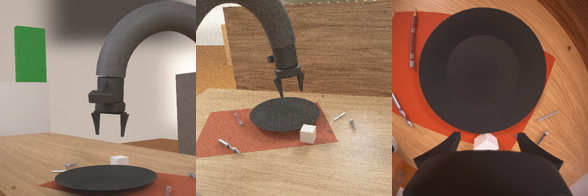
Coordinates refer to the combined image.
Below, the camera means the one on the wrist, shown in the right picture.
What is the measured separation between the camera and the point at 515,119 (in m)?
0.212

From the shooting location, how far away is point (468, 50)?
178 mm

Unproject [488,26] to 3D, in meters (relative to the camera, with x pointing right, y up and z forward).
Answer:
(-0.003, 0.133, 0.161)

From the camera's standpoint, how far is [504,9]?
159 millimetres

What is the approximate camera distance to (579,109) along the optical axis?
25.3 centimetres

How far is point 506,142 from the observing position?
0.255 metres

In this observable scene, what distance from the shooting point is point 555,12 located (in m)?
0.343

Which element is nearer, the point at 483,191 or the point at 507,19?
the point at 483,191

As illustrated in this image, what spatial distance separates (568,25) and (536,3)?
1.364ft

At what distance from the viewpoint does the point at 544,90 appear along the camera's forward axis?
22.0cm

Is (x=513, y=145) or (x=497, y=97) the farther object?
(x=513, y=145)

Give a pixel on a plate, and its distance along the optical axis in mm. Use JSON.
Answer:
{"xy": [482, 70], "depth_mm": 192}

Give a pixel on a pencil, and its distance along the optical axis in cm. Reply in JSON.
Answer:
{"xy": [412, 40], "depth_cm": 15.3}

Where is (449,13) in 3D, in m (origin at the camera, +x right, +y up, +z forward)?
(-0.082, 0.174, 0.152)

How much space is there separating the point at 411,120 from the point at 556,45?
1.333 feet

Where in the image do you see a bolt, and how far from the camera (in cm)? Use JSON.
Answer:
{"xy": [542, 136], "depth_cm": 25.3}

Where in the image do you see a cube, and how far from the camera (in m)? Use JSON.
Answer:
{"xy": [486, 142], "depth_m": 0.201}

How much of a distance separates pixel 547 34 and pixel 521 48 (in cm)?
8.6

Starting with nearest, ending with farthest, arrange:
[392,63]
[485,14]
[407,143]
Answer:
[485,14] < [392,63] < [407,143]

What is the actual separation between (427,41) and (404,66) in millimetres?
92

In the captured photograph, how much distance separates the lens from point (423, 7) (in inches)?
5.35
